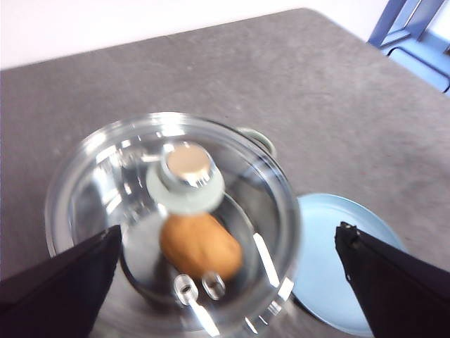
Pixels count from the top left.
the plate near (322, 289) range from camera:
43 centimeters
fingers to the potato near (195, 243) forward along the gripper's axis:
16 centimeters
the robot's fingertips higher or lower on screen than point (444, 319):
higher
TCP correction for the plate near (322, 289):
right: 12 centimeters and down: 23 centimeters
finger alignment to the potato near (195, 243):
left: 4 centimeters and down: 11 centimeters
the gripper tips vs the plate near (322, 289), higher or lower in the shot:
higher
